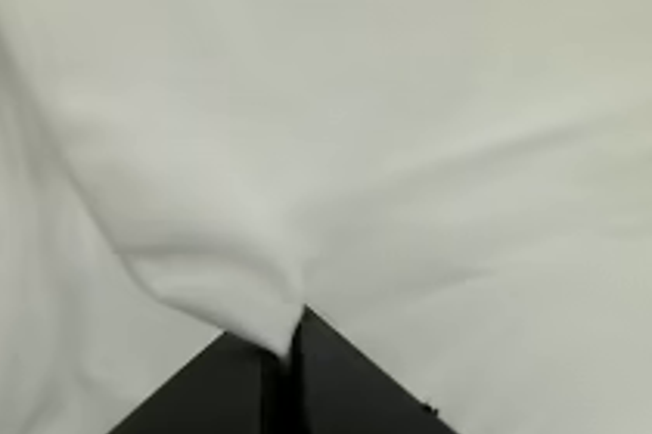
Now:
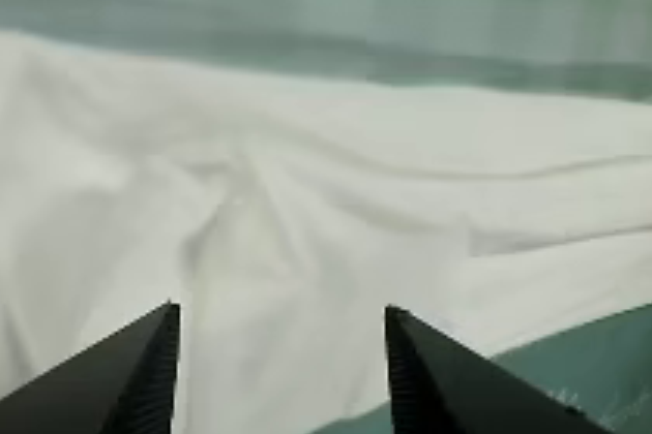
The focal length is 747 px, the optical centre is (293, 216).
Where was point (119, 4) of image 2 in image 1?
out of view
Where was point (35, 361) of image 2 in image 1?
[82, 247]
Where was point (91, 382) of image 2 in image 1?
on the gripper
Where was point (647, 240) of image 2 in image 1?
out of view
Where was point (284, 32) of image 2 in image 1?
out of view
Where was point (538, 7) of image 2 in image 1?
out of view
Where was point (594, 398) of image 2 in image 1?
out of view
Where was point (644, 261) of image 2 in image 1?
out of view
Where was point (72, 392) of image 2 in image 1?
on the gripper
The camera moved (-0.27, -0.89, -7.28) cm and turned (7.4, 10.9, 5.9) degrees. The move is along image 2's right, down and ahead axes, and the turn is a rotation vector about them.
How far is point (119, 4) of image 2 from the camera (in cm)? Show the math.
Same point in image 1: out of view, so can't triangulate
Depth ≈ 23.2 cm
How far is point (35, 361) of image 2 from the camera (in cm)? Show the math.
Same point in image 1: (82, 247)
Lens distortion: small
Without the rotation = (82, 247) rotated by (-7.4, -10.9, -5.9) degrees = (-77, 383)
Disparity in x = -77 − 35 = -112 px
Pixels from centre = -77 − 293 = -370 px
Depth = (focal length × move right − pixels from centre × move ahead) / disparity = (747 × (-0.27) − (-370) × (-7.28)) / (-112) = (-201.69 − 2693.6) / (-112) = -2895.29 / (-112) = 25.9 cm
